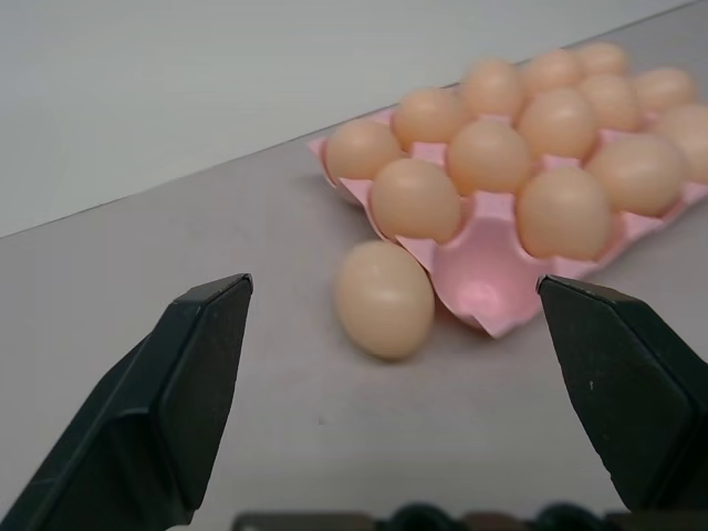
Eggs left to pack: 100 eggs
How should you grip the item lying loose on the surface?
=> Gently, with light, even pressure
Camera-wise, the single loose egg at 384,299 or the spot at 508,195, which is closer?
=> The single loose egg at 384,299
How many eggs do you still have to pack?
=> I still have 100 eggs to pack.
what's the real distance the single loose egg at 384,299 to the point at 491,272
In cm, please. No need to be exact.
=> 6 cm
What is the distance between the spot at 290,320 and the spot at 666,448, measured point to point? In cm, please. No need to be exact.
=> 15 cm
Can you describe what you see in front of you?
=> A pink tray of eggs with an empty space sits on a grey surface, with one egg lying beside it between two dark gripper fingers.
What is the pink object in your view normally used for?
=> Holding and protecting eggs
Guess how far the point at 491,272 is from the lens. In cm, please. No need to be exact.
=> 19 cm
